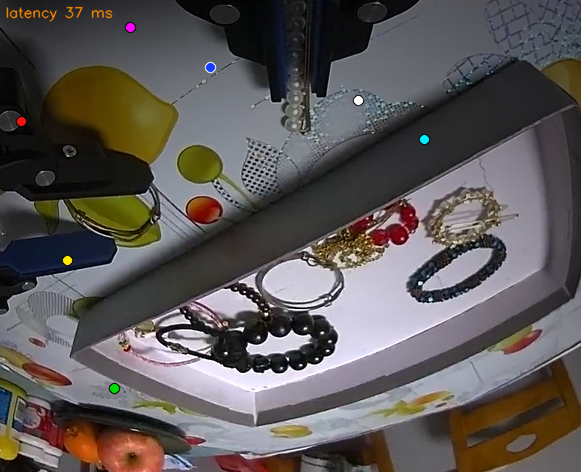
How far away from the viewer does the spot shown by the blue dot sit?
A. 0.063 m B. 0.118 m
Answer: B
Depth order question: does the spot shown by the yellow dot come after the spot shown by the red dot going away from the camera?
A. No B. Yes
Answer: B
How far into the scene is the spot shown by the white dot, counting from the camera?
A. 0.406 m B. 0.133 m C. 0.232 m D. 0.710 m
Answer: B
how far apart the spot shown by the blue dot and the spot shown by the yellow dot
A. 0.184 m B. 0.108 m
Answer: B
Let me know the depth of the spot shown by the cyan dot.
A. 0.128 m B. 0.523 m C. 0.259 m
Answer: A
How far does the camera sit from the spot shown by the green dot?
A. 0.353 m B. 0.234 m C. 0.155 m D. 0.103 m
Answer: A
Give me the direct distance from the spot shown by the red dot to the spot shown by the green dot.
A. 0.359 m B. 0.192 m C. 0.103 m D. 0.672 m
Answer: A
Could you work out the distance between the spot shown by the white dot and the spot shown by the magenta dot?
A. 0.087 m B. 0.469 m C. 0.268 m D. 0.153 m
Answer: A
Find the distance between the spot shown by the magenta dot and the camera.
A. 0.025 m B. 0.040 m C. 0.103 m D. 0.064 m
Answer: C
